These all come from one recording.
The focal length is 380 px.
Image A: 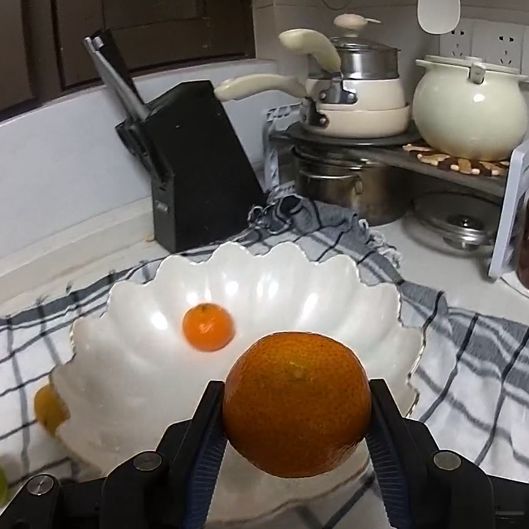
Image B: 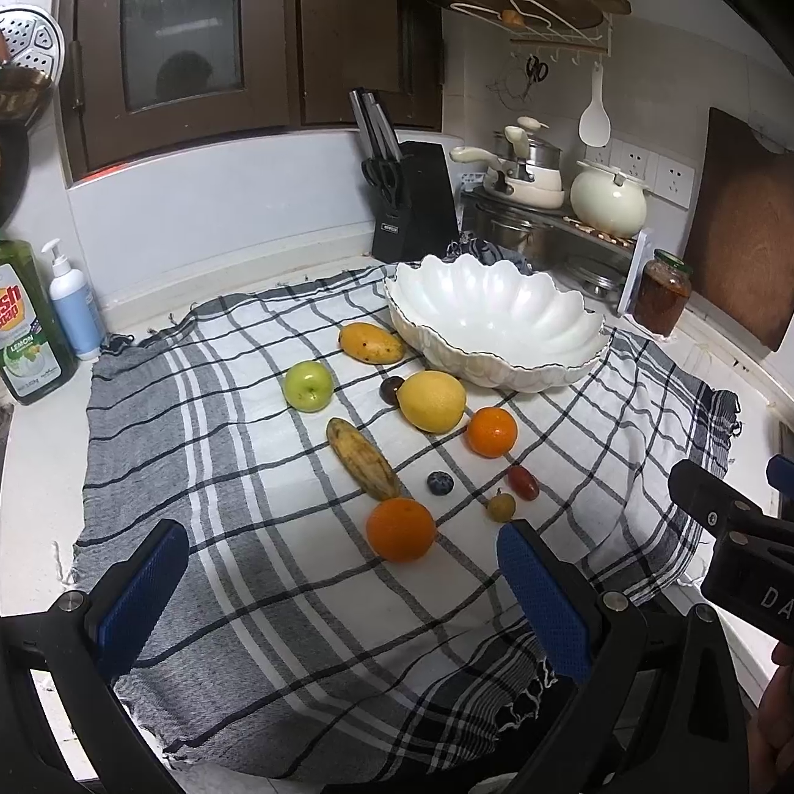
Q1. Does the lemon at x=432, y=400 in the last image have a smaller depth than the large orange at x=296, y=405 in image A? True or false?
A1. False

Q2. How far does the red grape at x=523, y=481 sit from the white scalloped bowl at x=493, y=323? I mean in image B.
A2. ~10.9 inches

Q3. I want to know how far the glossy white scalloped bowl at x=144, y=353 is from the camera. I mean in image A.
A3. ~13.1 inches

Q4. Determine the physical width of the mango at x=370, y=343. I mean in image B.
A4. ~1.8 inches

